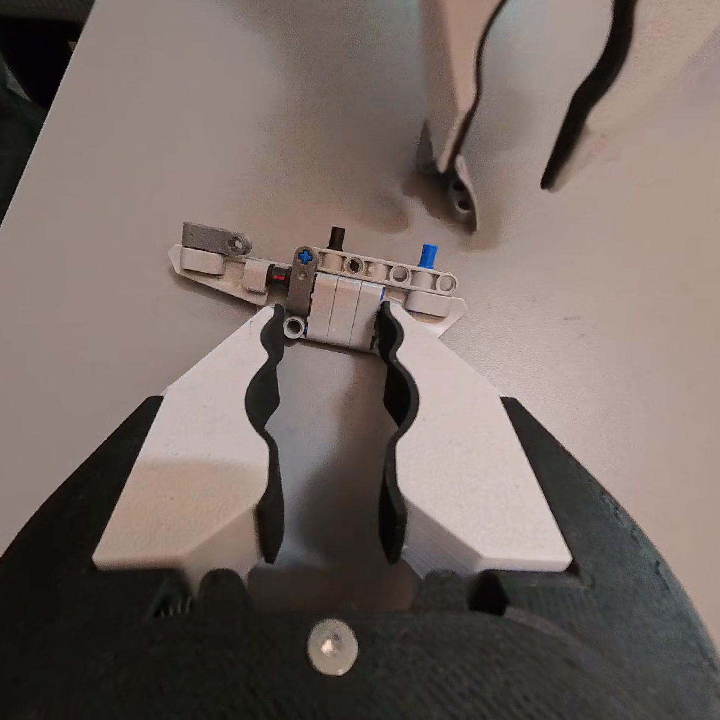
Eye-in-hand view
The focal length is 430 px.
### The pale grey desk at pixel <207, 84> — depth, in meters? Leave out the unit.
0.183

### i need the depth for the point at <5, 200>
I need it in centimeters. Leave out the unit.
17.0

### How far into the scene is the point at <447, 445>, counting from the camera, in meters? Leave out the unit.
0.083

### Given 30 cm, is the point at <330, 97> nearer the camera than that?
Yes

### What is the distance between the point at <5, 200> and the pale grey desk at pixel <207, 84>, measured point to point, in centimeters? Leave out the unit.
10.0

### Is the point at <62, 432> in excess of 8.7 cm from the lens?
Yes

